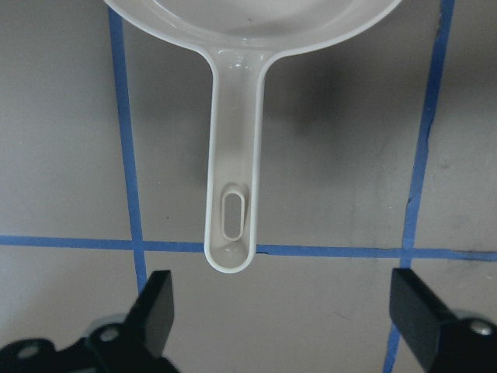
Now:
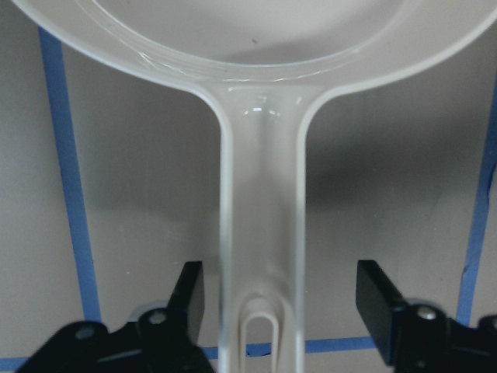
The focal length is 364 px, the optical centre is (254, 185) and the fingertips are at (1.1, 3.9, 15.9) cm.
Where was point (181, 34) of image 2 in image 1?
[201, 12]
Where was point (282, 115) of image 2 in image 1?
[251, 69]
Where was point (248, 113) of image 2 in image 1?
[232, 68]
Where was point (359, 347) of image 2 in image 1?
[324, 255]
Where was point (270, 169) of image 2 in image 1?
[242, 103]
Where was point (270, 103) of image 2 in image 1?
[245, 61]
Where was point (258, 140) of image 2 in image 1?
[237, 85]
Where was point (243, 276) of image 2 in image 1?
[224, 170]
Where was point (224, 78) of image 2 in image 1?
[219, 44]
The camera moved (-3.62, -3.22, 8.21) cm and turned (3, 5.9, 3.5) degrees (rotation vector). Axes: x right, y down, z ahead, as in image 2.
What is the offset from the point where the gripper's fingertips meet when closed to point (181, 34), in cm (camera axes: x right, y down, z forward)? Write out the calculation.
Match in image 1: (201, 12)
Lens distortion: small
With the camera's turn undone = (201, 12) rotated by (-3, -5.9, -3.5) degrees = (154, 36)
Parallax in x = 154 - 181 = -27 px
Pixels from centre = 154 - 254 = -100 px
Depth = (focal length * move right - pixels from centre * move ahead) / parallax = (364 * (-3.62) - (-100) * 8.21) / (-27) = (-1317.68 - (-821)) / (-27) = -496.68 / (-27) = 18.4 cm
Right of the camera = (x - centre x) * depth / focal length = (181 - 254) * 18.4 / 364 = -3.7 cm
Down from the camera = (y - centre y) * depth / focal length = (34 - 185) * 18.4 / 364 = -7.6 cm
Offset = (right, down, depth) - fingertips = (-3.7, -7.6, 18.4) - (1.1, 3.9, 15.9) = (-4.8, -11.5, 2.5) cm
Between the fingers? no
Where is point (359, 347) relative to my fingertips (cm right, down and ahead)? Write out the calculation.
Match in image 1: (324, 255)
Lens distortion: small
With the camera's turn undone = (324, 255) rotated by (-3, -5.9, -3.5) degrees = (291, 271)
Parallax in y = 271 - 347 = -76 px
Pixels from centre = 271 - 185 = 86 px
Depth = (focal length * move down - pixels from centre * move ahead) / parallax = (364 * (-3.22) - 86 * 8.21) / (-76) = (-1172.08 - 706.06) / (-76) = -1878.14 / (-76) = 24.7 cm
Right of the camera = (x - centre x) * depth / focal length = (359 - 254) * 24.7 / 364 = 7.1 cm
Down from the camera = (y - centre y) * depth / focal length = (347 - 185) * 24.7 / 364 = 11.0 cm
Offset = (right, down, depth) - fingertips = (7.1, 11.0, 24.7) - (1.1, 3.9, 15.9) = (6.0, 7.1, 8.8) cm
Between the fingers? no
